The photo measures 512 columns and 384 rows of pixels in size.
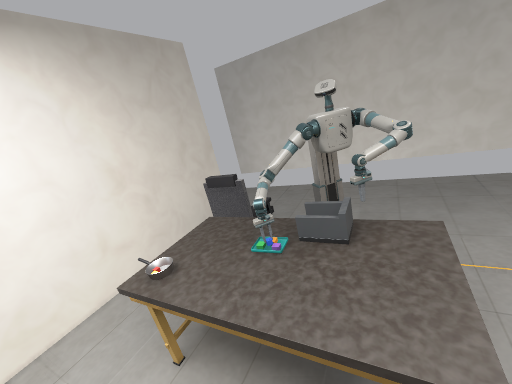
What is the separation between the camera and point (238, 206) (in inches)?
96.17

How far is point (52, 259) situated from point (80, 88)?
5.994 feet

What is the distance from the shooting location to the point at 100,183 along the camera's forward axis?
2702 mm

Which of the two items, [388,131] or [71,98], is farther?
[71,98]

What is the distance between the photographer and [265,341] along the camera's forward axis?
3.438 ft

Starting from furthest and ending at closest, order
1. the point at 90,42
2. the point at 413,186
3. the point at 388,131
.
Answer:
the point at 413,186
the point at 90,42
the point at 388,131

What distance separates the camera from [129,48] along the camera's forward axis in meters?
3.07

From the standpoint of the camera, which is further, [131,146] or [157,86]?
[157,86]

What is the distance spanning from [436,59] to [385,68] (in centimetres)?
81.2

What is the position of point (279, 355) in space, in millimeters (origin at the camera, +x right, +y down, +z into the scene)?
(169, 1174, 1672)

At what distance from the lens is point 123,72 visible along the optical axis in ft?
9.81

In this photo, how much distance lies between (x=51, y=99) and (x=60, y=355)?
8.039ft

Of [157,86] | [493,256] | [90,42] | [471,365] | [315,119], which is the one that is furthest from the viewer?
[157,86]

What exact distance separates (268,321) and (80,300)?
8.178 ft

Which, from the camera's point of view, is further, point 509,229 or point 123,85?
point 123,85

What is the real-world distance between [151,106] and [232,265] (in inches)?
111.94

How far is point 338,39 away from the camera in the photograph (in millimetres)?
4785

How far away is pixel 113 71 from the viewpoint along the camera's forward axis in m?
2.88

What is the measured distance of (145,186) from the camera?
3.19 meters

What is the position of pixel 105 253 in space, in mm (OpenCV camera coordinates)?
(-1757, 718, 2718)

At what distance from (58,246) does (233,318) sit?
2.27 metres

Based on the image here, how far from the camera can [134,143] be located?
308.1 cm

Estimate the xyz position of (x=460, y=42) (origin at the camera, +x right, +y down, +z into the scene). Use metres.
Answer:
(3.530, -2.581, 4.018)
